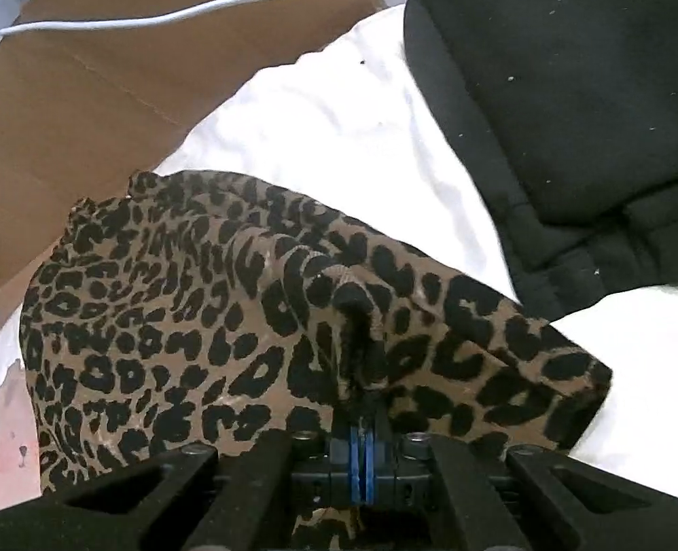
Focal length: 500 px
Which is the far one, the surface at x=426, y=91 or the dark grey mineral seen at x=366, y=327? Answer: Can't see any dark grey mineral
Guess how far the surface at x=191, y=54 is from the lens. In m, please. Leave out the unit. Answer: 0.396
Work out whether the surface at x=15, y=215 or the folded black garment seen at x=673, y=70 is the more distant one. Answer: surface at x=15, y=215
Where in the image do you see a cardboard box, and how far from the camera (in m)? Answer: x=128, y=70, 0.407 m
